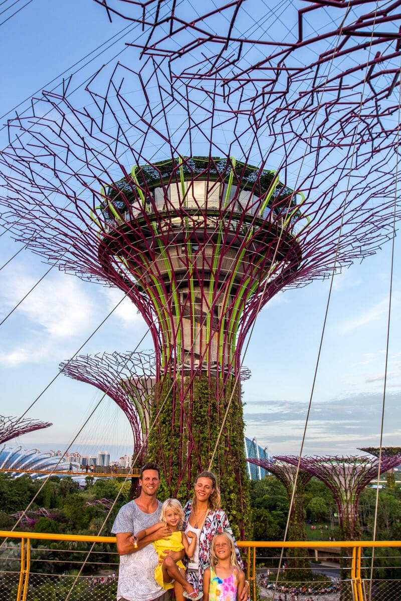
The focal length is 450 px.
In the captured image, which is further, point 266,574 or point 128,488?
point 128,488

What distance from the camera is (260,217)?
14680 mm

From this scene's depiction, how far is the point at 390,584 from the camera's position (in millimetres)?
13766

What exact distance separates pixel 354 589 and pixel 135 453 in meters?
20.6

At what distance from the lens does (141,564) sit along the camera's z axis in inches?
130

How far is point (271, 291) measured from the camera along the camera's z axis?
50.6 ft

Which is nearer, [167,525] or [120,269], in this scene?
[167,525]

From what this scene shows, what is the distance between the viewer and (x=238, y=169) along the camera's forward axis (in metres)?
15.6

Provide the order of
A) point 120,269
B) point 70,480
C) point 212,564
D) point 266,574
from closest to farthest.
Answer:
point 212,564 → point 120,269 → point 266,574 → point 70,480

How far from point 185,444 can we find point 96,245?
6.58m

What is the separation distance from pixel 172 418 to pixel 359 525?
14122 mm

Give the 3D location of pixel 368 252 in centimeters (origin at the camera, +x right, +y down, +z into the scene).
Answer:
(614, -175, 1648)

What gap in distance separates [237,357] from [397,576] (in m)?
11.3

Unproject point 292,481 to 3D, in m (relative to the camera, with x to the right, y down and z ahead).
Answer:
(5.24, 10.32, 25.72)

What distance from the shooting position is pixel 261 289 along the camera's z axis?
603 inches

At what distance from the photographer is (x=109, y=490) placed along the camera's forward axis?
4250 centimetres

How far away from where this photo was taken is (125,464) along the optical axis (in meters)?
76.1

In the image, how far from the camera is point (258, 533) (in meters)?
28.1

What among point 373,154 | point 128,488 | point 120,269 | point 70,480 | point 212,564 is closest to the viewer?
point 212,564

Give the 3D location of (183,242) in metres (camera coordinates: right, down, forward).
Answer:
(-0.56, -1.89, 14.58)

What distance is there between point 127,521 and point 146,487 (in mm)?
285

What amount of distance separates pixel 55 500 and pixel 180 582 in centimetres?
3712

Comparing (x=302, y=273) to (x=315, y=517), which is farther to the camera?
(x=315, y=517)
